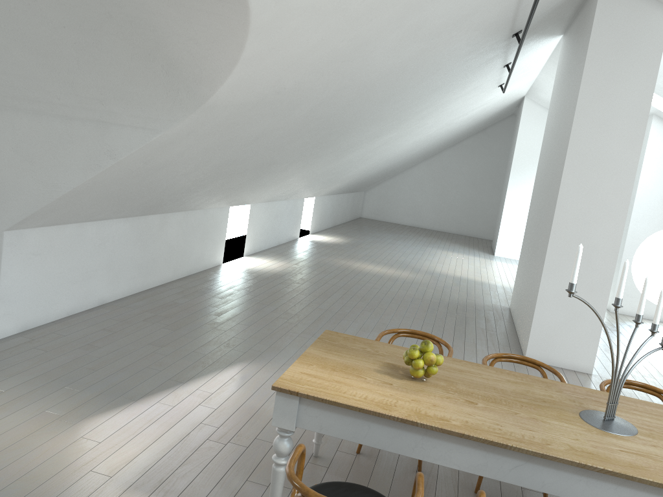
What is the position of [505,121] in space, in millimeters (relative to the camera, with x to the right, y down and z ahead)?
(5610, -3529, 18522)

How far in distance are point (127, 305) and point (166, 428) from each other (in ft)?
8.87

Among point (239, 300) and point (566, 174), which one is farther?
point (239, 300)

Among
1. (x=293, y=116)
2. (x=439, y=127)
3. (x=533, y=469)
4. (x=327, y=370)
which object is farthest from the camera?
(x=439, y=127)

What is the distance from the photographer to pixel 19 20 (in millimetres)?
3588

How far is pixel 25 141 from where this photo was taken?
4422 millimetres

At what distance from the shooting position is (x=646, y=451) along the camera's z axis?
8.38 ft

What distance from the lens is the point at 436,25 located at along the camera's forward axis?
4841 millimetres

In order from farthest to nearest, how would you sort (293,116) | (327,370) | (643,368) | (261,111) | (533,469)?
(643,368), (293,116), (261,111), (327,370), (533,469)

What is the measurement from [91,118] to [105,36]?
855mm

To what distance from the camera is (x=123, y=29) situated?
347 centimetres

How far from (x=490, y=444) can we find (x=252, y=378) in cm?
263

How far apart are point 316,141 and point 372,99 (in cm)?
104

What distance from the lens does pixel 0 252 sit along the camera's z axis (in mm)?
4567

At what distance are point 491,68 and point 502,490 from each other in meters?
6.24

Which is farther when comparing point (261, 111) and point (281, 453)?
point (261, 111)

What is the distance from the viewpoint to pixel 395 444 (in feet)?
8.44

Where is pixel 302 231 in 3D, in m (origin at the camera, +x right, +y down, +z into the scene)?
(-1.01, 0.02, 20.19)

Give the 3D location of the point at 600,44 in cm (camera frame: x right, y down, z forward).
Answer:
(276, -191, 589)

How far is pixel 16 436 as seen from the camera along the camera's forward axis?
3.34 metres

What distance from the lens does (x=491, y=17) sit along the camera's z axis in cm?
544

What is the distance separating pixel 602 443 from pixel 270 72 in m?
2.99

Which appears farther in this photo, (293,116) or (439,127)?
(439,127)
